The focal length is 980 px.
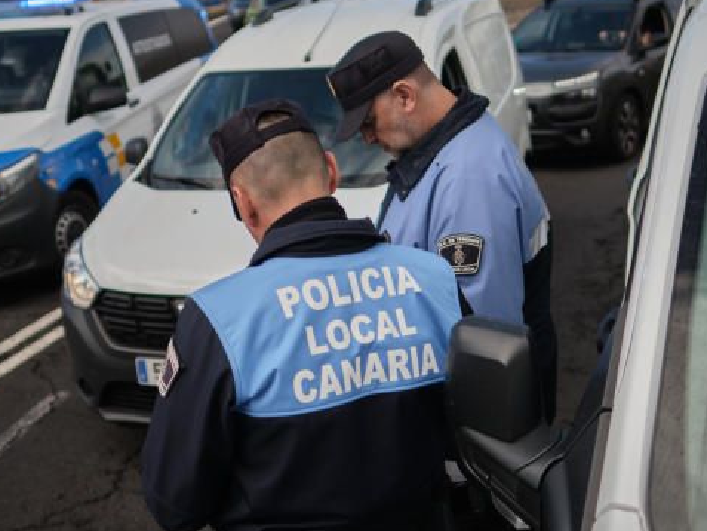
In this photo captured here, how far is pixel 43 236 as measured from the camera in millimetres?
6678

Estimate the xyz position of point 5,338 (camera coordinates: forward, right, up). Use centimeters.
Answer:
(624, -220, -46)

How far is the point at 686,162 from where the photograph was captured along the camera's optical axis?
1671mm

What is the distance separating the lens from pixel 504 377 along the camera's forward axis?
1.59 meters

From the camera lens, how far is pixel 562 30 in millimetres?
11465

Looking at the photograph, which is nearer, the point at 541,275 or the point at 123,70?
the point at 541,275

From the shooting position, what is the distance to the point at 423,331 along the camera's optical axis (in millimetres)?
1981

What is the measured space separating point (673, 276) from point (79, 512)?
328 cm

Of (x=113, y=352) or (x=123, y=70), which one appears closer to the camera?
(x=113, y=352)

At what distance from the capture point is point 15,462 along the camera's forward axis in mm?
4661

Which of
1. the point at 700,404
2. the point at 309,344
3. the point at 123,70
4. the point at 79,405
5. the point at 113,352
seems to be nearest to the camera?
the point at 700,404

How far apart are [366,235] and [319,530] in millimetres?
588

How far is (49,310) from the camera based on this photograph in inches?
264

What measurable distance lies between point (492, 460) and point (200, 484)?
562mm

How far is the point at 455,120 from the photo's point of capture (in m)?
2.86

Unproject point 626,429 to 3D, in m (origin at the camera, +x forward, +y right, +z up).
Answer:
(1.46, 0.41, -0.24)

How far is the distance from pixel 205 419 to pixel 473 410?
0.51m

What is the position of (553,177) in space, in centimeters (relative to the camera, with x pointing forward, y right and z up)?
(1001, 206, 91)

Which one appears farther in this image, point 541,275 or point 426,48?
point 426,48

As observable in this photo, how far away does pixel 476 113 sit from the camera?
2.89 meters

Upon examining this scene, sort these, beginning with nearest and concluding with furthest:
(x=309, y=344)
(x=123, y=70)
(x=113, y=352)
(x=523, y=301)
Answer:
(x=309, y=344)
(x=523, y=301)
(x=113, y=352)
(x=123, y=70)

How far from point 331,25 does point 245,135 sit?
3.76 metres

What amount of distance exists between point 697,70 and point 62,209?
581cm
